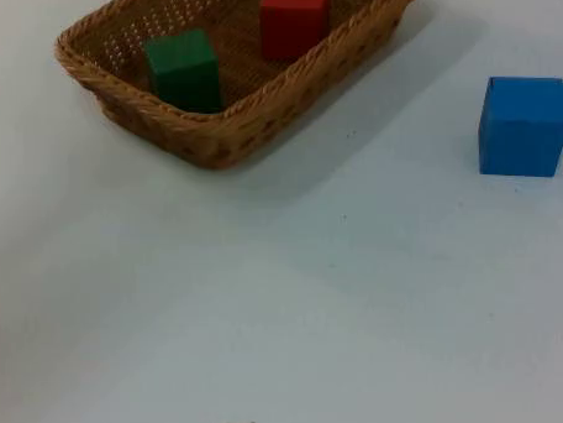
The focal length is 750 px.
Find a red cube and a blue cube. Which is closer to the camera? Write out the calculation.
Red cube: at (294, 14), depth ~ 60.4 cm
Blue cube: at (522, 128), depth ~ 51.0 cm
Compare the depths: 51.0 < 60.4
Closer to the camera: blue cube
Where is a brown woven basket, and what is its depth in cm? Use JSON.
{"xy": [174, 130], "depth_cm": 52.2}
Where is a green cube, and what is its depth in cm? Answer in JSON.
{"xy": [182, 71], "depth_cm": 56.4}
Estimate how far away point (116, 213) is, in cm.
56.5
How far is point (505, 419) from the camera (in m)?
0.423
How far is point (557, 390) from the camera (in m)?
0.431
